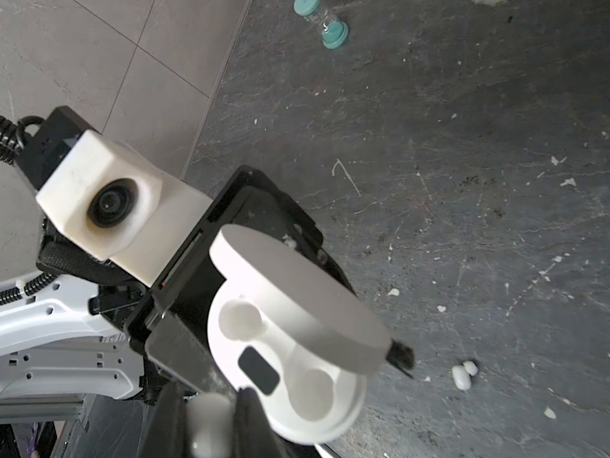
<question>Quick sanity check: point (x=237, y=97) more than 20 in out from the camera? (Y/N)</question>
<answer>Y</answer>
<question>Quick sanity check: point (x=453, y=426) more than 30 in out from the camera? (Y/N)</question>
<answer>N</answer>
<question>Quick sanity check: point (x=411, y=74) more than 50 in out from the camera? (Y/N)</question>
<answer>N</answer>
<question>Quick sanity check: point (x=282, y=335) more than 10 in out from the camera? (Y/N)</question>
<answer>N</answer>
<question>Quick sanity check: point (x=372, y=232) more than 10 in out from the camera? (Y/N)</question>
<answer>Y</answer>
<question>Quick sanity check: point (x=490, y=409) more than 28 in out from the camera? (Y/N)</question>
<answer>N</answer>
